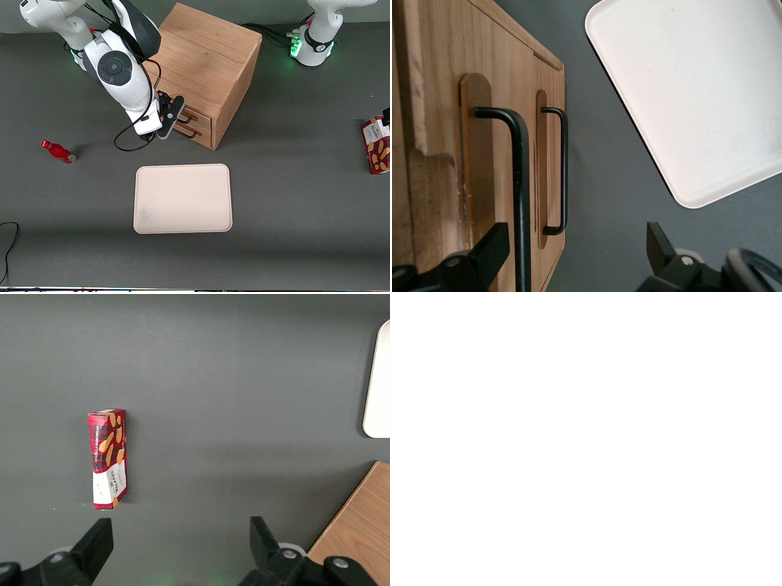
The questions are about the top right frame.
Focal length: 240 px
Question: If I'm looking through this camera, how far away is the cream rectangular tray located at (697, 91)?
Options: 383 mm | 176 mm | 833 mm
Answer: 383 mm

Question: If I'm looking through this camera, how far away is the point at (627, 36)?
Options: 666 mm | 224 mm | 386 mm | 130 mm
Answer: 386 mm

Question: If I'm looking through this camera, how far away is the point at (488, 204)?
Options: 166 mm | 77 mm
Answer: 166 mm

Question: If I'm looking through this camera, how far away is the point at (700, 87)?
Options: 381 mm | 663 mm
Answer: 381 mm

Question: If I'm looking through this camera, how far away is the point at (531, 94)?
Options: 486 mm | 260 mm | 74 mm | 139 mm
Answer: 260 mm

